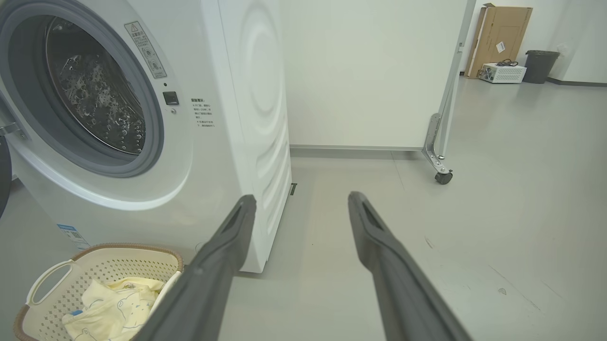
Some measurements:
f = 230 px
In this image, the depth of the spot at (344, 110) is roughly 998 millimetres.
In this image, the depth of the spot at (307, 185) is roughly 973 millimetres.
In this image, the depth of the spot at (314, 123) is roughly 1041 millimetres.
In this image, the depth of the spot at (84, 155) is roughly 501 millimetres.
